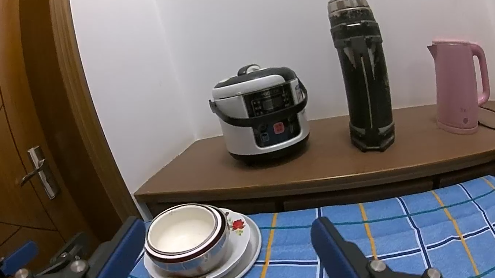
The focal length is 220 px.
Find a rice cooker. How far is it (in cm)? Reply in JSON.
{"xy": [258, 106], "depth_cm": 44.1}
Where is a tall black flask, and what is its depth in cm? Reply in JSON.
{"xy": [356, 35], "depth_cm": 32.6}
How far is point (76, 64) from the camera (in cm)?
40.6
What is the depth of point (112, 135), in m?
0.51
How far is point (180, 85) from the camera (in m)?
0.82
